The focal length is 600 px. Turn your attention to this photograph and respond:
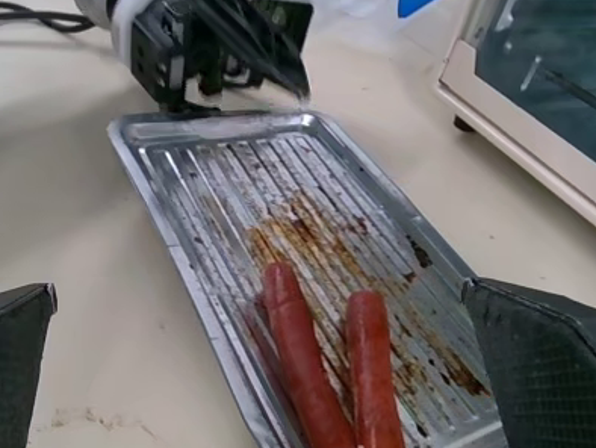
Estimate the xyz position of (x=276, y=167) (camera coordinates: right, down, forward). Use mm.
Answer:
(-14, -33, 353)

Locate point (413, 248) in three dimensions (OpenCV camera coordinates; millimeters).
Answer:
(60, 13, 319)

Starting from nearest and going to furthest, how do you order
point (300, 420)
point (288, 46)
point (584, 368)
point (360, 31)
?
point (584, 368) → point (300, 420) → point (288, 46) → point (360, 31)

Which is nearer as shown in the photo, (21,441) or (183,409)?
(21,441)

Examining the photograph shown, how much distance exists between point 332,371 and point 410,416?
3.5 centimetres

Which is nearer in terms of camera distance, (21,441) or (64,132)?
(21,441)

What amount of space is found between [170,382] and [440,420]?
0.11m

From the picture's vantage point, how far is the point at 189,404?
228 millimetres

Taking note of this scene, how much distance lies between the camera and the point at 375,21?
1.668 feet

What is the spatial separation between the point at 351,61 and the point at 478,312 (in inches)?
16.68

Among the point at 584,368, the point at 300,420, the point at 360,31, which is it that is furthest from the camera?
the point at 360,31

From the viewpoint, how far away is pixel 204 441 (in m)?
0.22

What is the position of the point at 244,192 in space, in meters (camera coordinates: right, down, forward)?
(-0.030, -0.017, 0.328)

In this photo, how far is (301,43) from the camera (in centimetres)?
36.6

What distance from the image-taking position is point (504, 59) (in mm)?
389

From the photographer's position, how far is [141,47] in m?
0.32

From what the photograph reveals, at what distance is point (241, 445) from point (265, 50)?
0.19 metres

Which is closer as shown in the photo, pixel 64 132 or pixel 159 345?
pixel 159 345

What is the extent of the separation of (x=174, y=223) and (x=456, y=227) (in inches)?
6.51

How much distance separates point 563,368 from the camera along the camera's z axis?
78 millimetres

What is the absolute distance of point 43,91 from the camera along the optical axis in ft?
1.25

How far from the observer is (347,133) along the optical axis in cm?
41.4
